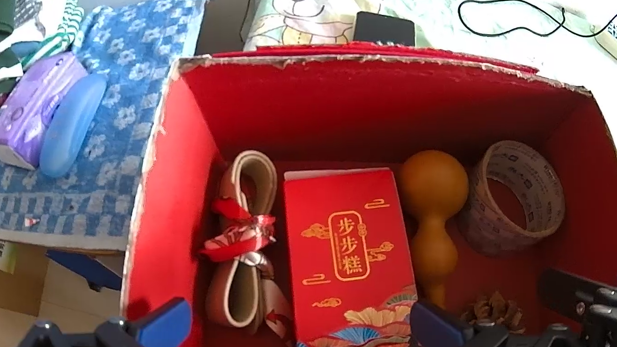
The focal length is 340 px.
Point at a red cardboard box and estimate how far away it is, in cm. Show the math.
Pixel: (352, 282)
Edge pixels: (290, 270), (410, 259)
Size in the image = √((410 - 290)² + (270 - 259)²) = 121 px
Physical size ≈ 7.9 cm
Depth = focal length × physical size / size in the image = 340 × 7.9 / 121 = 22.2 cm
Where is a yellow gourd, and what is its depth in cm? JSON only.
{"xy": [431, 180], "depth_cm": 22.9}
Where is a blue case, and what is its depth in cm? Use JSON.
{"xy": [73, 116], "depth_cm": 32.1}
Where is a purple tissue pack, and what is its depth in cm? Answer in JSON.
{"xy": [15, 134], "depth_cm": 28.1}
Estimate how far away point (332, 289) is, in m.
0.209
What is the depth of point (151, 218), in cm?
15.8
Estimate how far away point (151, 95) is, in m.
0.356
